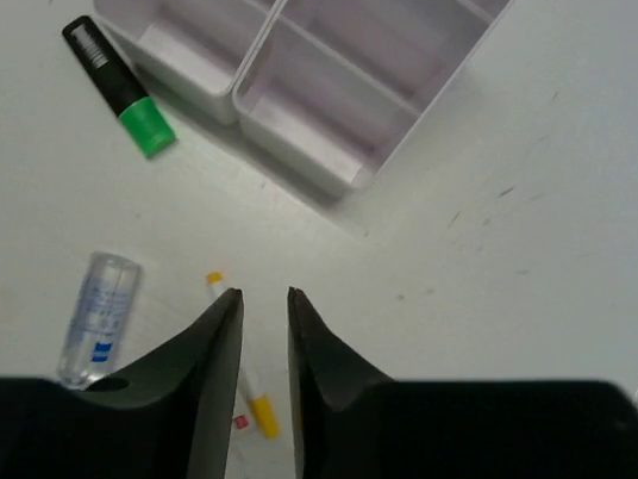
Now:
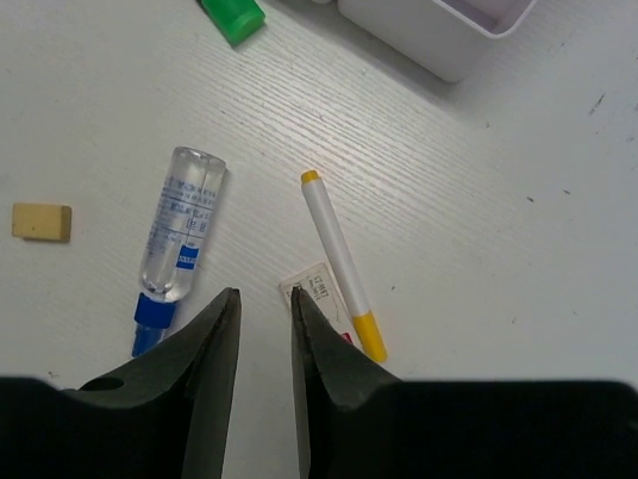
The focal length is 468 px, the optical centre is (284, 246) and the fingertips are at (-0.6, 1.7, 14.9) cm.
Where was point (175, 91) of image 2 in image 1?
[95, 195]
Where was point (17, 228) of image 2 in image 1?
out of view
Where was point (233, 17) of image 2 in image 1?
[148, 136]
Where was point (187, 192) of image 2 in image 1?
[102, 296]
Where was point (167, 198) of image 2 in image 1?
[83, 300]
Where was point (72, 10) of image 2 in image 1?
out of view
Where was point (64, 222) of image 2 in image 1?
out of view
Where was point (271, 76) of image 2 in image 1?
[182, 187]
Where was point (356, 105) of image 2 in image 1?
[255, 214]
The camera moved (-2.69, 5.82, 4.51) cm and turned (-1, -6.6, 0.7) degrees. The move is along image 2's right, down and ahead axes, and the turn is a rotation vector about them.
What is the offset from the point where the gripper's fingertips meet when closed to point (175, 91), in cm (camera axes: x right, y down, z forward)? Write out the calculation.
Match in image 1: (95, 195)
Lens distortion: small
Corrected for the turn = (95, 195) rotated by (1, 6.6, -0.7) degrees = (154, 191)
Shift in y = 191 - 91 = 100 px
Pixels from centre = 191 - 246 = -55 px
Depth = (focal length * move down - pixels from centre * move ahead) / shift = (468 * 5.82 - (-55) * 4.51) / 100 = (2723.76 - (-248.05)) / 100 = 2971.81 / 100 = 29.7 cm
Right of the camera = (x - centre x) * depth / focal length = (175 - 284) * 29.7 / 468 = -6.9 cm
Down from the camera = (y - centre y) * depth / focal length = (91 - 246) * 29.7 / 468 = -9.8 cm
From the fingertips = (right, down, depth) - fingertips = (-6.9, -9.8, 29.7) - (-0.6, 1.7, 14.9) = (-6.3, -11.5, 14.8) cm
Between the fingers? no
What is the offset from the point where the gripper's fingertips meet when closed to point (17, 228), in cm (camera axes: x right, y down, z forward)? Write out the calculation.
Match in image 1: out of view, so can't triangulate
Depth ≈ 29.2 cm
Right of the camera ≈ -16.9 cm
Down from the camera ≈ -1.2 cm
From the fingertips = (right, down, depth) - fingertips = (-16.9, -1.2, 29.2) - (-0.6, 1.7, 14.9) = (-16.3, -2.9, 14.3) cm
Between the fingers? no
